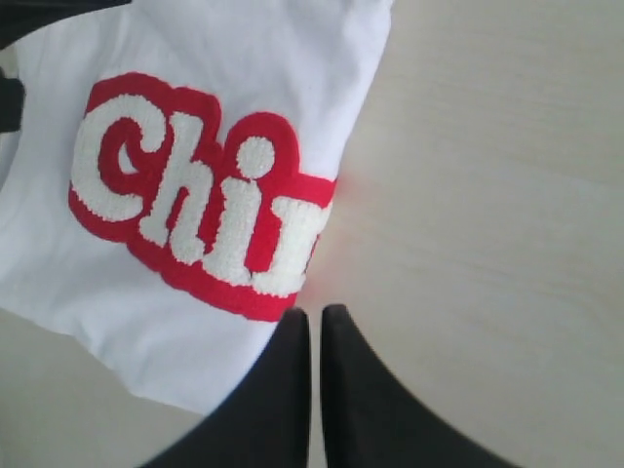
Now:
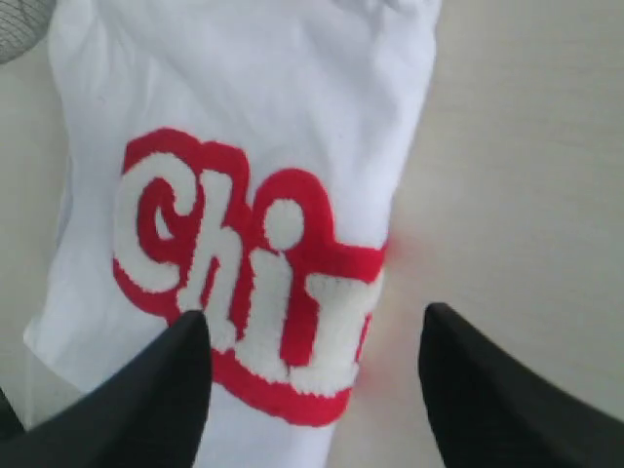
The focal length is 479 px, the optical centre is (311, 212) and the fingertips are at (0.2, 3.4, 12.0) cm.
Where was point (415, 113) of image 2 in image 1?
[371, 74]
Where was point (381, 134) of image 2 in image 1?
[343, 88]
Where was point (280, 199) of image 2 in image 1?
[253, 137]
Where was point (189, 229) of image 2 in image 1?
[156, 164]
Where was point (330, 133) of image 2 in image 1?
[301, 84]
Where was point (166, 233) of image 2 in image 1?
[130, 168]
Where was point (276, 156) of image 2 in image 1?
[249, 101]
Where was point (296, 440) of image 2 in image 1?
[251, 334]
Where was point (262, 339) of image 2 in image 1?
[229, 251]
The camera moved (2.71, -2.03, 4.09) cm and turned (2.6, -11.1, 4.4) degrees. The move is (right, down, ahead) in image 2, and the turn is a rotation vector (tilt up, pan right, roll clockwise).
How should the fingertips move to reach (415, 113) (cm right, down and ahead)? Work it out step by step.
Same point in image 1: (371, 74)
Lens distortion: small
With the camera's turn undone = (371, 74) rotated by (-2.6, 11.1, -4.4) degrees = (457, 84)
Shift in x = 457 − 415 = 42 px
Pixels from centre = 457 − 311 = 146 px
Depth = (focal length × move right − pixels from centre × move ahead) / shift = (479 × 2.71 − 146 × 4.09) / 42 = (1298.09 − 597.14) / 42 = 700.95 / 42 = 16.7 cm
Right of the camera = (x − centre x) × depth / focal length = (415 − 311) × 16.7 / 479 = 3.6 cm
Down from the camera = (y − centre y) × depth / focal length = (113 − 212) × 16.7 / 479 = -3.5 cm
From the fingertips = (right, down, depth) − fingertips = (3.6, -3.5, 16.7) − (0.2, 3.4, 12.0) = (3.4, -6.9, 4.7) cm
Between the fingers? no
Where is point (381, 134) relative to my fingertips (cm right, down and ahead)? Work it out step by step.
Same point in image 1: (343, 88)
Lens distortion: small
With the camera's turn undone = (343, 88) rotated by (-2.6, 11.1, -4.4) degrees = (429, 102)
Shift in x = 429 − 381 = 48 px
Pixels from centre = 429 − 311 = 118 px
Depth = (focal length × move right − pixels from centre × move ahead) / shift = (479 × 2.71 − 118 × 4.09) / 48 = (1298.09 − 482.62) / 48 = 815.47 / 48 = 17.0 cm
Right of the camera = (x − centre x) × depth / focal length = (381 − 311) × 17.0 / 479 = 2.5 cm
Down from the camera = (y − centre y) × depth / focal length = (134 − 212) × 17.0 / 479 = -2.8 cm
From the fingertips = (right, down, depth) − fingertips = (2.5, -2.8, 17.0) − (0.2, 3.4, 12.0) = (2.3, -6.2, 5.0) cm
Between the fingers? no
